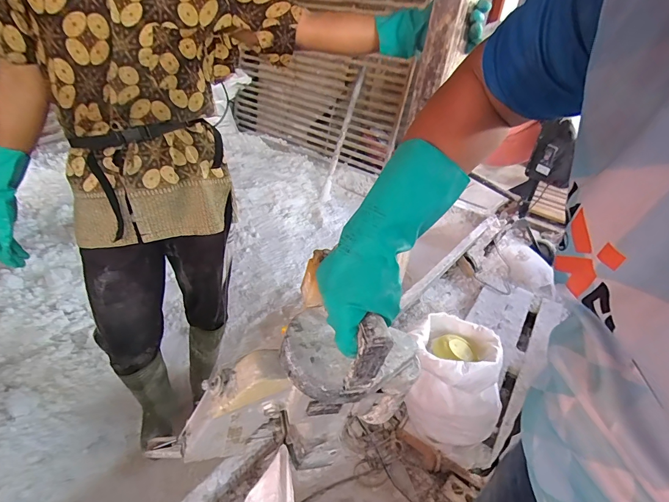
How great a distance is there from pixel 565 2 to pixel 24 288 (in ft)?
7.12

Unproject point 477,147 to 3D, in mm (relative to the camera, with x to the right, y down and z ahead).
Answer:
(164, -118, 419)

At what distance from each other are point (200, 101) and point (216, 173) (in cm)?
17.6

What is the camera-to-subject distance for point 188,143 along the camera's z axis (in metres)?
0.86

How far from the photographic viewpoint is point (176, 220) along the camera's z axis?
34.87 inches

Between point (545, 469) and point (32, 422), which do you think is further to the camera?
point (32, 422)

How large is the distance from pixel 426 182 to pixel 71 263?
2.04m

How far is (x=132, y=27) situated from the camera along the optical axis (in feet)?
2.45

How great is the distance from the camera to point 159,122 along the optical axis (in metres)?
0.79

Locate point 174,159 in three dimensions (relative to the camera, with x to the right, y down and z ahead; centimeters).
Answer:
(-36.6, -20.8, 83.6)

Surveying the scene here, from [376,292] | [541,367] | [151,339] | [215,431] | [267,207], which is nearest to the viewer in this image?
[376,292]

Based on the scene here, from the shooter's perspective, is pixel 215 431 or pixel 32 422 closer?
pixel 215 431

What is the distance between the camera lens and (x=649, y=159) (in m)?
0.20

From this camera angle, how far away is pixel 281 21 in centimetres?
78.4

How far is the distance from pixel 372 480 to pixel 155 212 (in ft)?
3.41

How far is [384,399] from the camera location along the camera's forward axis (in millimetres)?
500

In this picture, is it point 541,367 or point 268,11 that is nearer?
point 268,11

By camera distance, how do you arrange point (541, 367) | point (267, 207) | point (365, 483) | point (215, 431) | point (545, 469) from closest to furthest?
1. point (545, 469)
2. point (215, 431)
3. point (365, 483)
4. point (541, 367)
5. point (267, 207)

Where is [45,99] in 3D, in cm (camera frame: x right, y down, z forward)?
(-70.2, -36.7, 88.9)

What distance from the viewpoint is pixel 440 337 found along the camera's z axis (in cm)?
121.7

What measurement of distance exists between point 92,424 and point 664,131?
5.230ft

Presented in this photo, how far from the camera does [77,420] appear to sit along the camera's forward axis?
1.24m

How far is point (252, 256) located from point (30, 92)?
1435 millimetres
